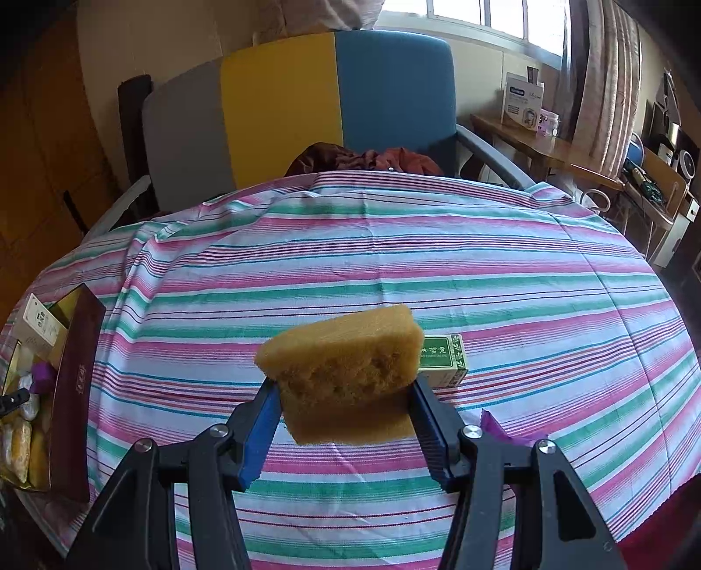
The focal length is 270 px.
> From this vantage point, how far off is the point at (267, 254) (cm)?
30.9 centimetres
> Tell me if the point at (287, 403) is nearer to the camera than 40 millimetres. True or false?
false
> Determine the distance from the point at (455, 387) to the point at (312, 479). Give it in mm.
129 millimetres
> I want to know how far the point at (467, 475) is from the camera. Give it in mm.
57 millimetres
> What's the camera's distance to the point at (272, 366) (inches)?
4.2 inches
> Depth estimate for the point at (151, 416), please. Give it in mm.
181 millimetres
